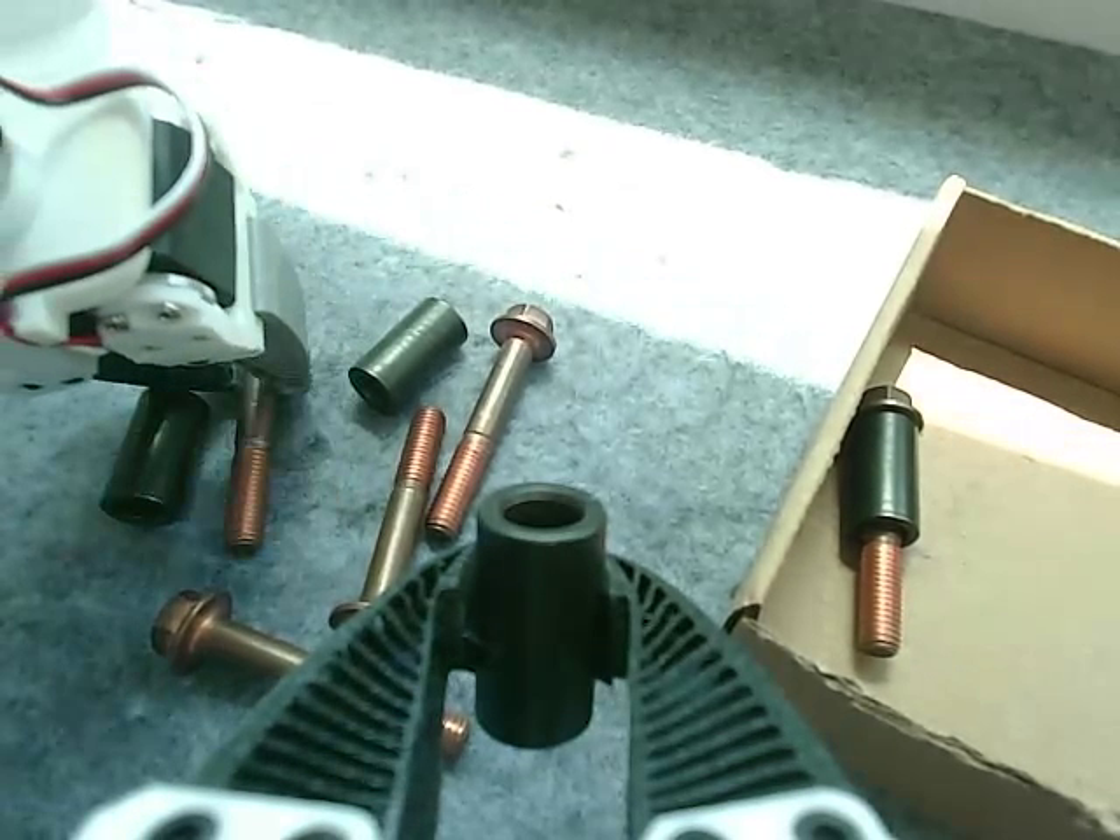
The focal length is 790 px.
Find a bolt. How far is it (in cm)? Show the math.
Location: (522, 331)
Endpoints: (457, 534), (533, 307)
Span in pixels = √((533 - 457)² + (534 - 307)²) = 239 px
Actual span ≈ 7.1 cm
Distance from the camera = focal length × actual span / span in pixels = 790 × 7.1 / 239 = 23.5 cm
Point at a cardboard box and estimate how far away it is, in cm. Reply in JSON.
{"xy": [989, 725], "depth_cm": 18.9}
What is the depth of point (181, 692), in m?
0.183
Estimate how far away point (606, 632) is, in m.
0.116
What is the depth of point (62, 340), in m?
0.141
